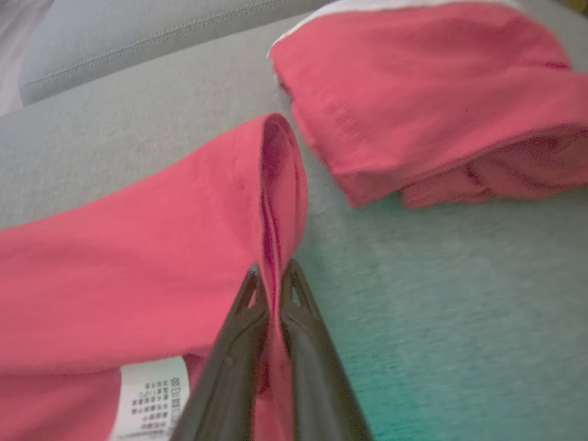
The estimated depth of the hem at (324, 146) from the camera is 5.2 inches.
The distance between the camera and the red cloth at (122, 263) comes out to 5.2 inches.
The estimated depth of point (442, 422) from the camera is 4.1 inches.
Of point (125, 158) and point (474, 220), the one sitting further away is point (125, 158).
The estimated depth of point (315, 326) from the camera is 2.8 inches.
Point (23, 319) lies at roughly 4.9 inches from the camera.
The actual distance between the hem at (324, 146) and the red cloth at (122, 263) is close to 4.1 inches.
